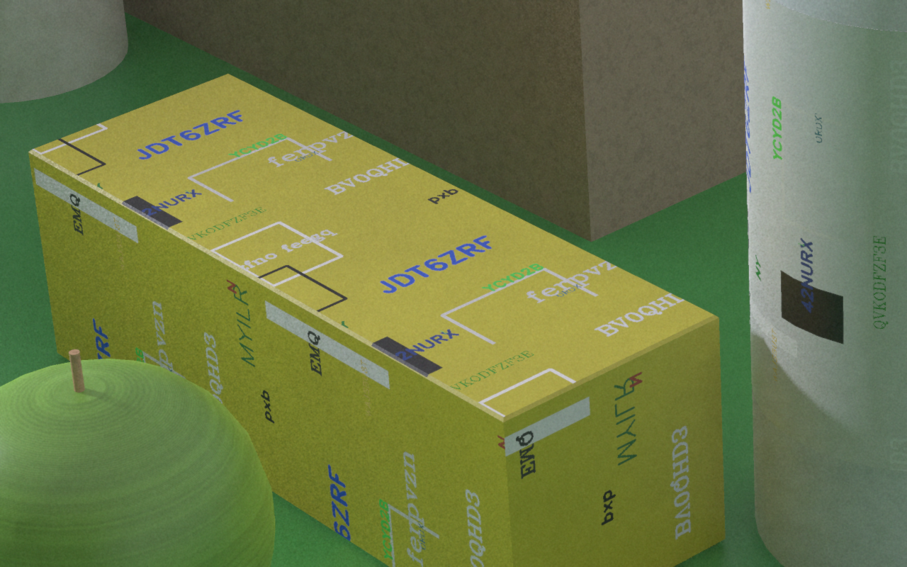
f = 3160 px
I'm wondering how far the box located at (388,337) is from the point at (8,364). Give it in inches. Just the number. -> 6.9
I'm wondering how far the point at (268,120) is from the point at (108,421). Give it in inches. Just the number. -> 7.0
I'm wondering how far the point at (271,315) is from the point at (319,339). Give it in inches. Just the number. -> 0.8
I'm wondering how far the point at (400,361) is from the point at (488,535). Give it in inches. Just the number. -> 1.9
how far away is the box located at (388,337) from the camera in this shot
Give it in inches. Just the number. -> 30.6
